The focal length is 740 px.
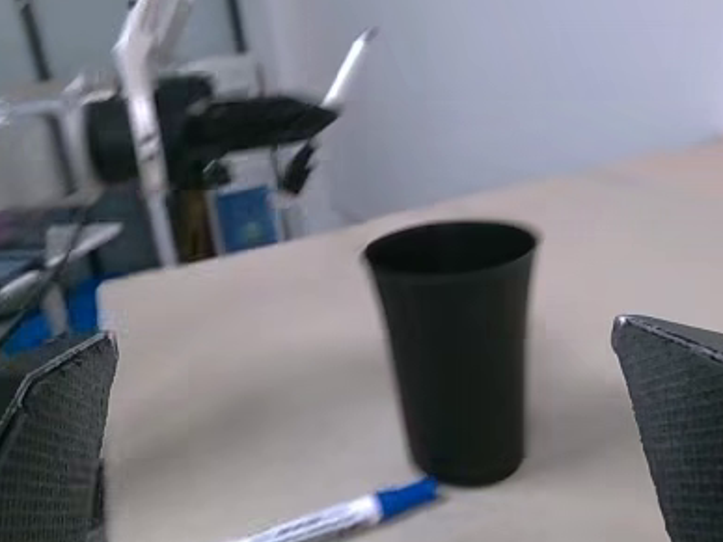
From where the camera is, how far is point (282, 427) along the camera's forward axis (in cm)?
43.9

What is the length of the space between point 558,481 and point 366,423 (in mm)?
117

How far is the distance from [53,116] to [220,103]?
3.45 inches

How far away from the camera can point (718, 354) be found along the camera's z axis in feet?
0.27

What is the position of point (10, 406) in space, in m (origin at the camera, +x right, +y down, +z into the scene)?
(-0.033, 0.013, 0.067)

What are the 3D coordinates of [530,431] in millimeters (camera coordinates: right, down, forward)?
(92, 88, 406)

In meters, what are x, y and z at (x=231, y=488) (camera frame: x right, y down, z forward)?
(-0.069, 0.118, 0.389)

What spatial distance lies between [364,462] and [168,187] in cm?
18.2

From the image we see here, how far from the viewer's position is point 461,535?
13.20 inches

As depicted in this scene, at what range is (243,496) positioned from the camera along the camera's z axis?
0.38 m

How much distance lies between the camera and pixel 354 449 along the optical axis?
41.0 centimetres

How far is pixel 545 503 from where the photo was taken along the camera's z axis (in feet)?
1.14

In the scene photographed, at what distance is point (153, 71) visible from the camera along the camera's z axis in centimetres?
37.9

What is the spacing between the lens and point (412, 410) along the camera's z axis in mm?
368

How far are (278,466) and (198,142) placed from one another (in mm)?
182

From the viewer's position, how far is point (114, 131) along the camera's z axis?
383 mm
